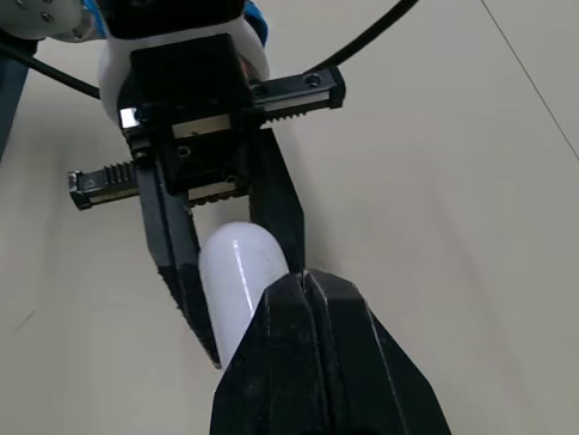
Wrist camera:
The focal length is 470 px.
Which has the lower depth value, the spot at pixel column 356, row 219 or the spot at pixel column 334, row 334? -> the spot at pixel column 334, row 334
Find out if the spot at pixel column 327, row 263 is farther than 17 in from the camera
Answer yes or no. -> no
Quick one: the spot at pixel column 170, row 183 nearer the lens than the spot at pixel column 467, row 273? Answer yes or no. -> yes
